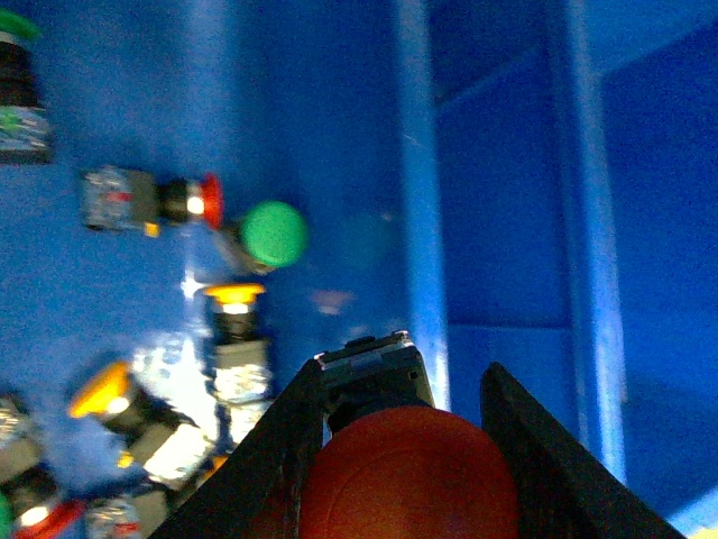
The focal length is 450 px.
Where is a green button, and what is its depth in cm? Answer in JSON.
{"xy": [275, 230], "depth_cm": 25.5}
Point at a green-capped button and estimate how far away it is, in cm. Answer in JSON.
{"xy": [28, 33], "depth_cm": 25.5}
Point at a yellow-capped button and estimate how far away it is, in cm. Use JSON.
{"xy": [108, 386], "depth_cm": 25.2}
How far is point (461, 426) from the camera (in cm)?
7.8
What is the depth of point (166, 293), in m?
0.289
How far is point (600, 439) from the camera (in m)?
0.235
